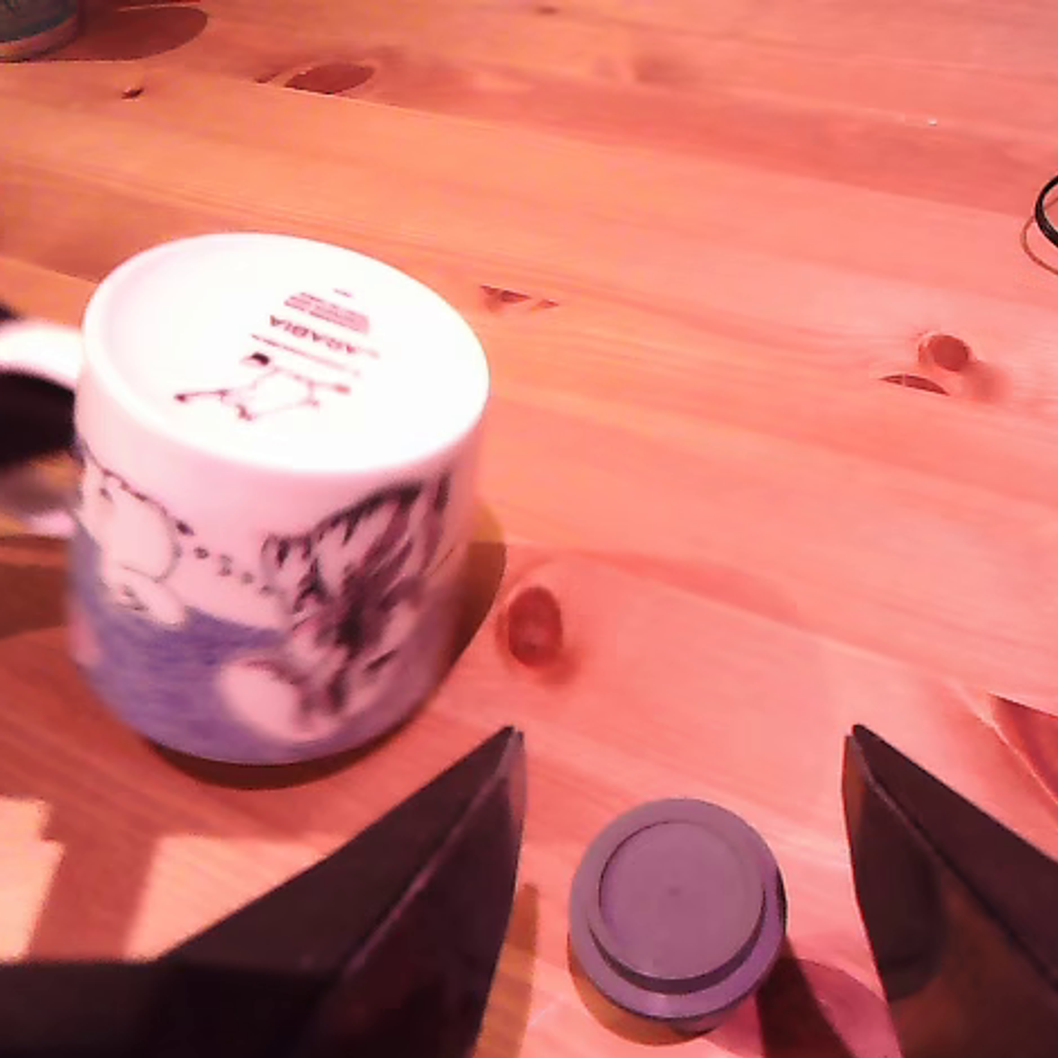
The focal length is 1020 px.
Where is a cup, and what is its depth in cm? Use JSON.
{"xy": [273, 482], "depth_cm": 17.9}
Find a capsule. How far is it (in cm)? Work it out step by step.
Pixel: (676, 908)
Edge pixels: (613, 1004), (742, 820)
Size in pixels = sqrt((742 - 613)^2 + (1004 - 820)^2) = 225 px
True size ≈ 3.7 cm
Distance = focal length * true size / size in pixels = 1020 * 3.7 / 225 = 16.8 cm
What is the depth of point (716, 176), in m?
0.392
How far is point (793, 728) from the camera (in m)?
0.239
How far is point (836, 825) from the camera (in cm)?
22.3
